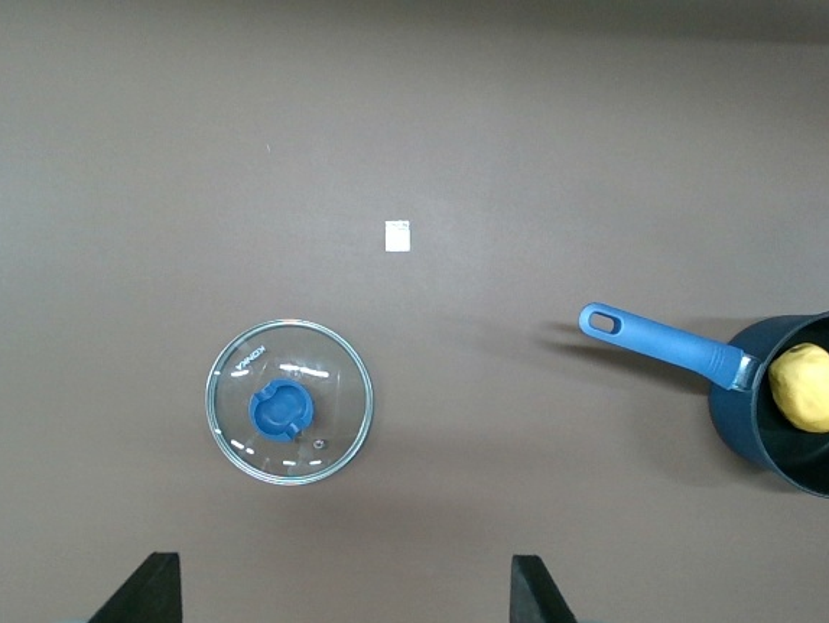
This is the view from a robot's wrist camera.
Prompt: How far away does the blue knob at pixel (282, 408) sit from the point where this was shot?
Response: 0.537m

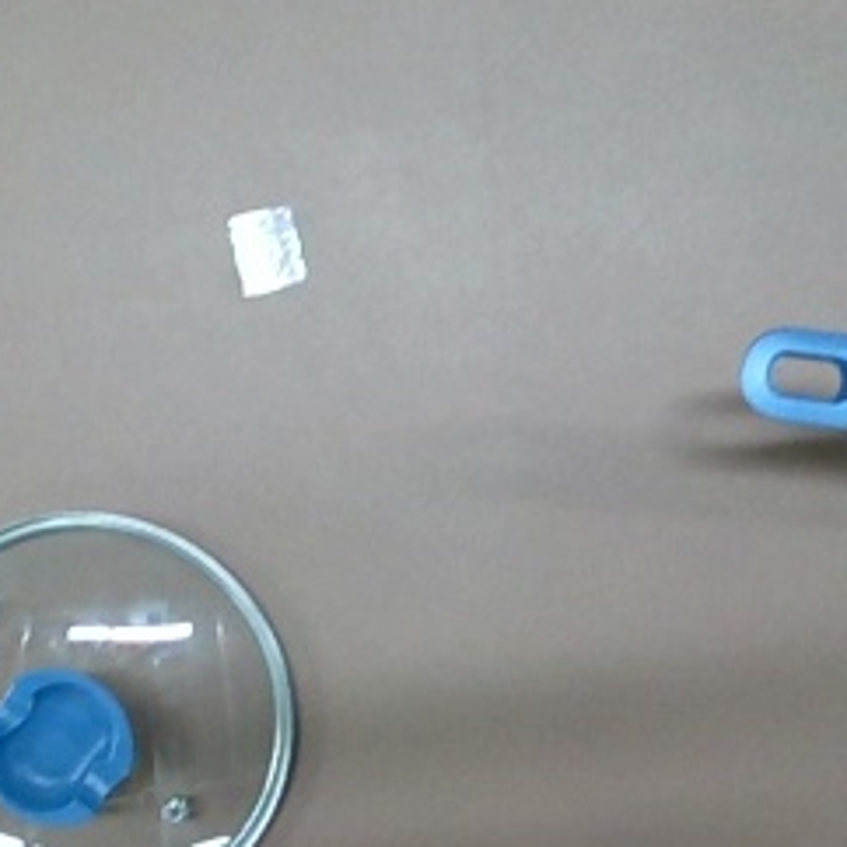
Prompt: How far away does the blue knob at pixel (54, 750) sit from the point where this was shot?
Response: 0.518m

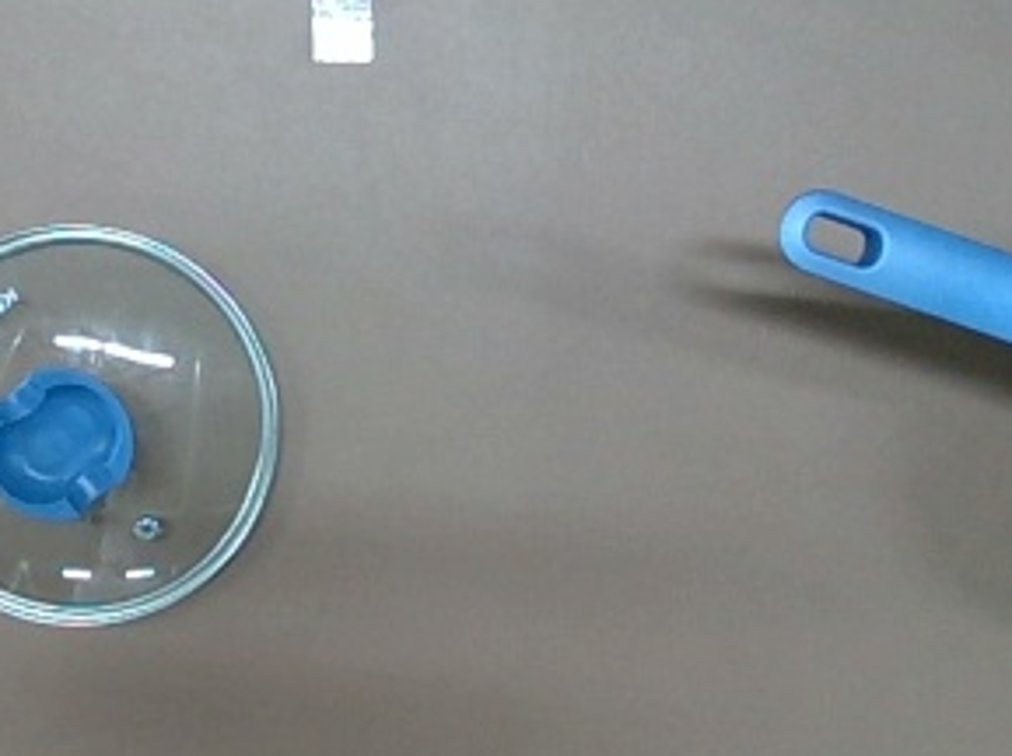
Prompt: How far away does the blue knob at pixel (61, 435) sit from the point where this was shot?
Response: 0.537m

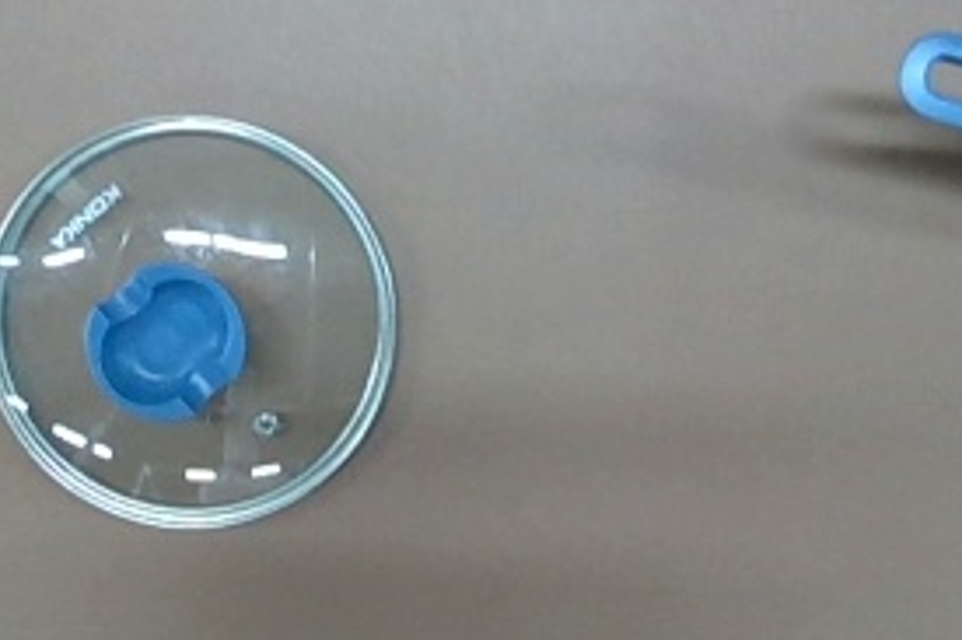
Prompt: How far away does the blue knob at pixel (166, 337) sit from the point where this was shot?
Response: 0.521m

